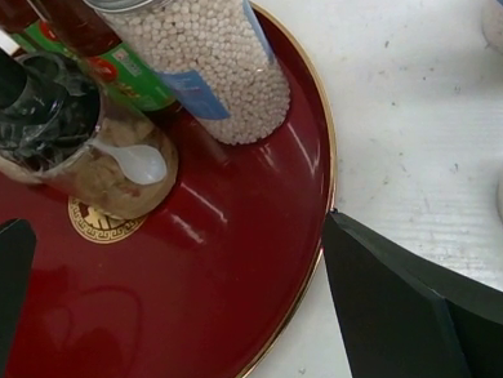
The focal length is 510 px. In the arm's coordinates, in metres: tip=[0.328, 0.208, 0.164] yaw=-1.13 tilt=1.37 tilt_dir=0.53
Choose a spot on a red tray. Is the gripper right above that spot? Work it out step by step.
Red tray: pixel (152, 312)
Spot straight below the gripper: (288, 302)
Gap right in the image ~ -0.086 m
Gap up in the image ~ 0.006 m
Image right, in the arm's axes = (cos(yaw), sin(yaw)) = (cos(-1.13), sin(-1.13)) = (0.427, -0.904)
Image up, in the arm's axes = (-sin(yaw), cos(yaw)) = (0.904, 0.427)
Move = gap right * image right + gap up * image up = -0.086 * (0.427, -0.904) + 0.006 * (0.904, 0.427) = (-0.031, 0.080) m
Goal = tip + move = (0.328, 0.208) + (-0.031, 0.080) = (0.297, 0.288) m
Distance to move = sqrt((-0.031)**2 + 0.080**2) = 0.086 m
Lined up (within 0.02 m)? 0.086 >= 0.02, so no
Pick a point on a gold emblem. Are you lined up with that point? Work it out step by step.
Gold emblem: pixel (97, 227)
Spot straight below the gripper: (288, 302)
Gap right in the image ~ -0.126 m
Gap up in the image ~ 0.064 m
Image right, in the arm's axes = (cos(yaw), sin(yaw)) = (cos(-1.13), sin(-1.13)) = (0.427, -0.904)
Image up, in the arm's axes = (-sin(yaw), cos(yaw)) = (0.904, 0.427)
Move = gap right * image right + gap up * image up = -0.126 * (0.427, -0.904) + 0.064 * (0.904, 0.427) = (0.004, 0.141) m
Goal = tip + move = (0.328, 0.208) + (0.004, 0.141) = (0.332, 0.349) m
Distance to move = sqrt(0.004**2 + 0.141**2) = 0.141 m
Lined up (within 0.02 m)? 0.141 >= 0.02, so no
